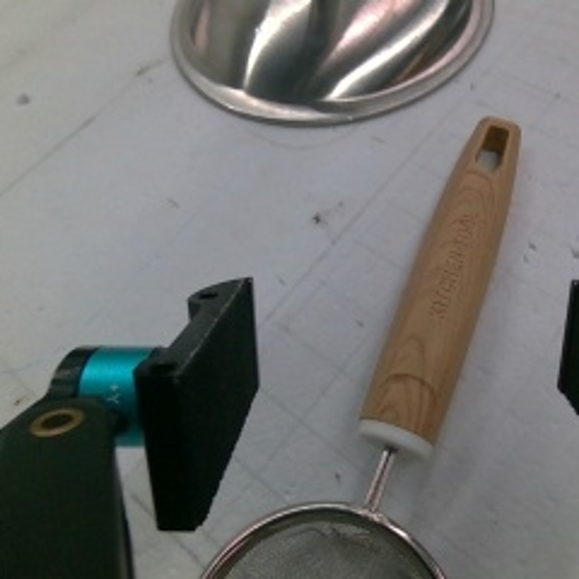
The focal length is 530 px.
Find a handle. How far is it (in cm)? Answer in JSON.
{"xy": [449, 276], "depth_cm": 15.5}
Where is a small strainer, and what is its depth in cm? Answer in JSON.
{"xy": [331, 539], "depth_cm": 14.1}
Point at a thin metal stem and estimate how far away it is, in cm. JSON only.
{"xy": [375, 493], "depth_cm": 14.3}
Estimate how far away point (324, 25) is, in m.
0.22
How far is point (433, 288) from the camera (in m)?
0.15
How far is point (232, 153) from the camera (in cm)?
20.7
